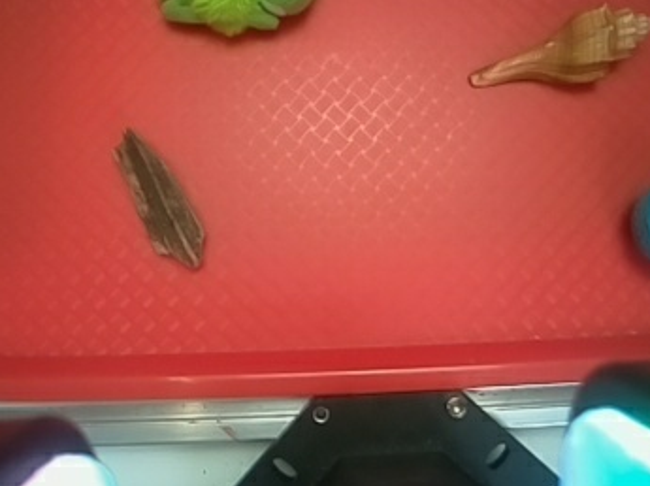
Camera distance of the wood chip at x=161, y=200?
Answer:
28.0 cm
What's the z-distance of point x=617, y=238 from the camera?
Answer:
28.1 cm
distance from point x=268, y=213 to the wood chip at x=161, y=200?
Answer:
4.8 cm
